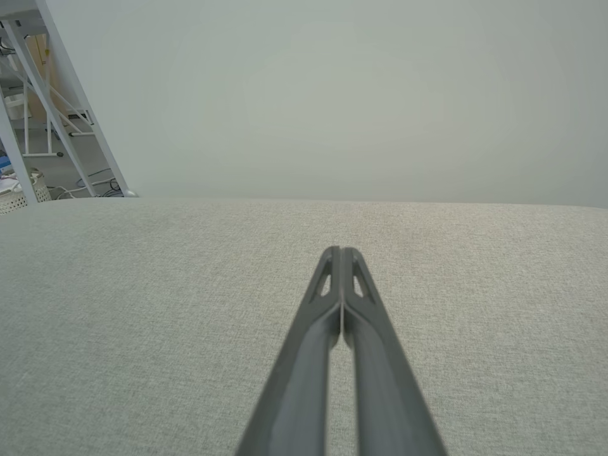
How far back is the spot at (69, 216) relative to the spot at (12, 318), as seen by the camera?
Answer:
roughly 7.4 inches
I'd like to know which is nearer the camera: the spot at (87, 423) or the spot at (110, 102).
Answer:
the spot at (87, 423)
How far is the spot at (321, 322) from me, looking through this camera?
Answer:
roughly 3.0 inches
